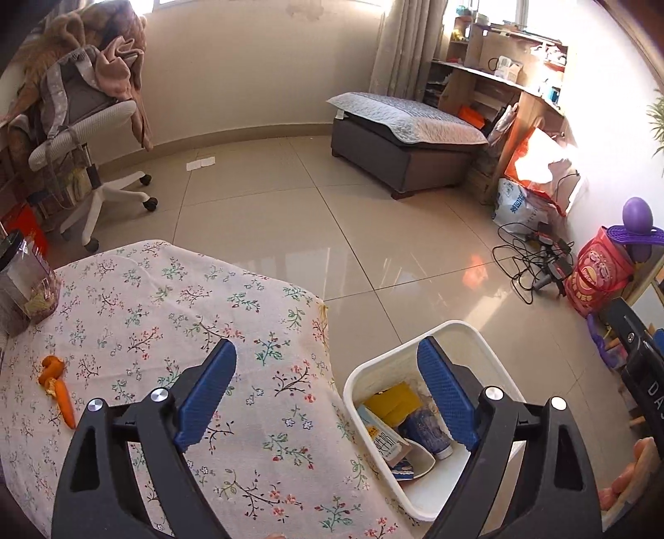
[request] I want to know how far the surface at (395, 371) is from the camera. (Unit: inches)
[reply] About 14.2 in from the camera.
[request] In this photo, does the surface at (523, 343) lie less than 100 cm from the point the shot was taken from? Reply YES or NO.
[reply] YES
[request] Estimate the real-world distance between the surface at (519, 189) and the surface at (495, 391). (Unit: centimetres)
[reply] approx 125.2 cm
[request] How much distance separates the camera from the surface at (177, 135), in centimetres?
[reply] Around 127.1 cm.
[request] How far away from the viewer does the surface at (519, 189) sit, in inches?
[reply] Maybe 35.0 in.
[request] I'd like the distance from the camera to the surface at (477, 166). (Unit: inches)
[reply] 43.7 in from the camera.
